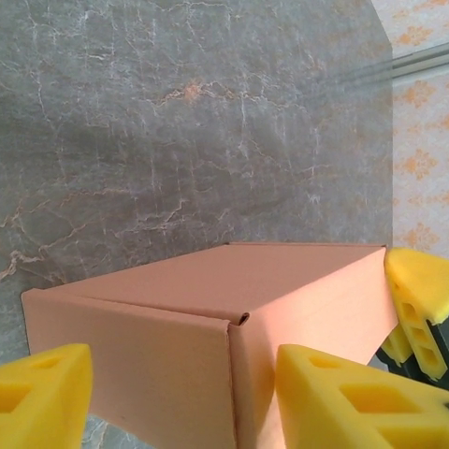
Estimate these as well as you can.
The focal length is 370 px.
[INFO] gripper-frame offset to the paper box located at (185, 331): 0.1 centimeters to the right, 0.8 centimeters up, 0.2 centimeters forward
